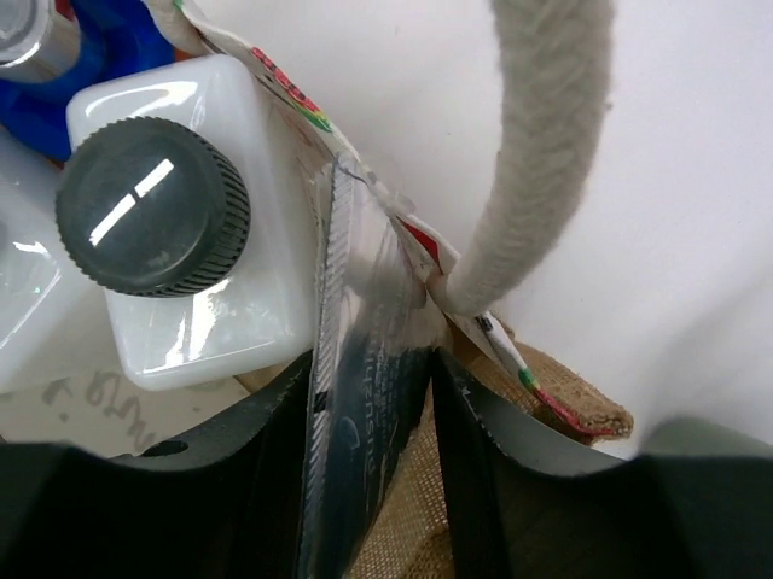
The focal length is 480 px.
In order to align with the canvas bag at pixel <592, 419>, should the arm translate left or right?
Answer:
It's right for the canvas bag at pixel <592, 419>.
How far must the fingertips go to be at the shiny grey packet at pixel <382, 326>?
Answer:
approx 49 mm
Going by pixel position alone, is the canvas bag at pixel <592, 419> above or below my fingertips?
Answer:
In the photo, the canvas bag at pixel <592, 419> is below the fingertips.
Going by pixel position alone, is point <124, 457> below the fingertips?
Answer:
Yes.
